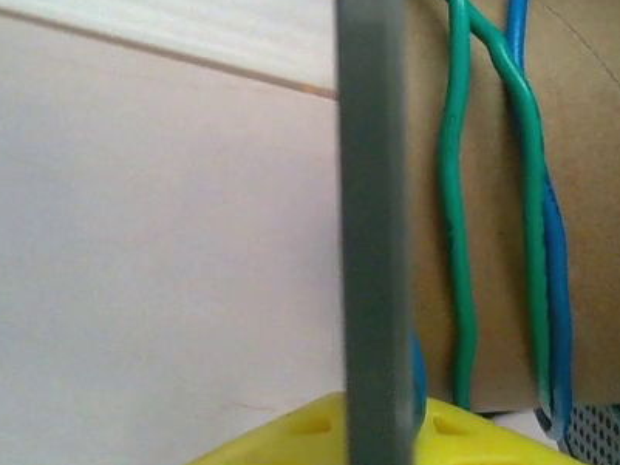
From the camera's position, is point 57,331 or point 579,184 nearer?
point 579,184

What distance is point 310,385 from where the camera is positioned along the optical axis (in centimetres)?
46.8

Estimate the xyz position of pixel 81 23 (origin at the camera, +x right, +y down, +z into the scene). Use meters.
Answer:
(-0.196, -0.180, 0.536)

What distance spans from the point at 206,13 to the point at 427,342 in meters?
0.472

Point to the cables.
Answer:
[452, 142]

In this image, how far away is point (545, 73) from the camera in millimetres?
90

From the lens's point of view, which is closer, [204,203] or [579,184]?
[579,184]

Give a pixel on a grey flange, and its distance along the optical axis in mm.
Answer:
(371, 142), 40 mm

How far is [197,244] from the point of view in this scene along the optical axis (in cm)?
48.9

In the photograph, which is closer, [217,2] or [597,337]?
[597,337]

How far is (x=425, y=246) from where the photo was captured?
0.093 m

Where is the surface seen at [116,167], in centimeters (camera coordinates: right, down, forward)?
(-15.2, -5.2, 49.6)

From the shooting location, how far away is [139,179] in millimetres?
497

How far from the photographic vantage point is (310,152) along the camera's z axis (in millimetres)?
552

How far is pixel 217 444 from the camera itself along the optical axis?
43.5cm

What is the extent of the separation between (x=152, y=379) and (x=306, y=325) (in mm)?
120

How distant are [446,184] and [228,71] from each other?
19.80 inches

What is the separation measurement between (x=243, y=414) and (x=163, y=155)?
217 mm

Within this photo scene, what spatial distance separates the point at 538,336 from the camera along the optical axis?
93mm
